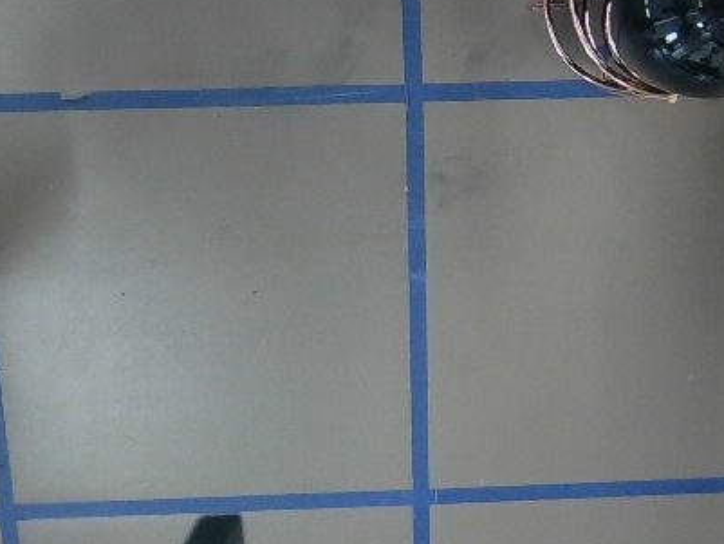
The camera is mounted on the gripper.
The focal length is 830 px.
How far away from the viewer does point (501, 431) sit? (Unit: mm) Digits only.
495

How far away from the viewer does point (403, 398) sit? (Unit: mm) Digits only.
492

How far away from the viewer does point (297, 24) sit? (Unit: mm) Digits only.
441

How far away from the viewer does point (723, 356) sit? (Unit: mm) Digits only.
476

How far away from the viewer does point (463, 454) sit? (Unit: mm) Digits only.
499

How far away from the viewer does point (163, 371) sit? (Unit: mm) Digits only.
495

